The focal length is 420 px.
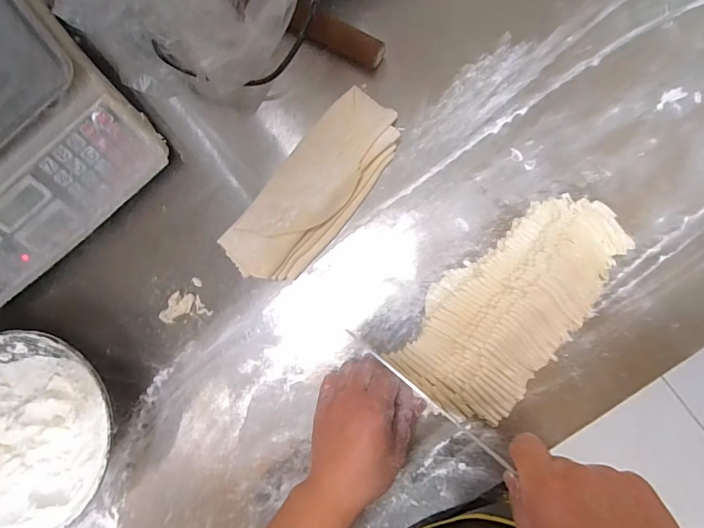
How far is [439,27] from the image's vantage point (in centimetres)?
52.6

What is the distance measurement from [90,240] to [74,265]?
0.118ft

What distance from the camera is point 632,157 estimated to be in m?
0.437

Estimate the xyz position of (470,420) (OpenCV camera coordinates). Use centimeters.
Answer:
(11.9, 15.8, 42.7)

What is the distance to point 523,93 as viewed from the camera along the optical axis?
0.455 meters

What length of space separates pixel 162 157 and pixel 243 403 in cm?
28.6

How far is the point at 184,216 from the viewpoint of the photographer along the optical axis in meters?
0.489

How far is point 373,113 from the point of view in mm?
444

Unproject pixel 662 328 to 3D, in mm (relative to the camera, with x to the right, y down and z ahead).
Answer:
(300, 63, 419)

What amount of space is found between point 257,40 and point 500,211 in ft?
1.008

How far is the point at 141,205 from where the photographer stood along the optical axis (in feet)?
1.585

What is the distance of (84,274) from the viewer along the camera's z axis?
0.481m

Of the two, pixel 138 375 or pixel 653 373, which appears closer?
pixel 653 373

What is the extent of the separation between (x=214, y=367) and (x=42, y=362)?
0.581 ft

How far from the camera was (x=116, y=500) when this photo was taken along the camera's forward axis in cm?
45.8

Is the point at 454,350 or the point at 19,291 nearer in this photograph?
the point at 454,350

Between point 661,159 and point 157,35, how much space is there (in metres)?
0.542

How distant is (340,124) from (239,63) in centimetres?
11.8

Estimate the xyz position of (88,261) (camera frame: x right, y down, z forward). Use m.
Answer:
(-0.309, -0.003, 0.480)

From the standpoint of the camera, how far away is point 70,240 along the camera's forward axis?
458 millimetres

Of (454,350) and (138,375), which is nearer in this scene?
(454,350)
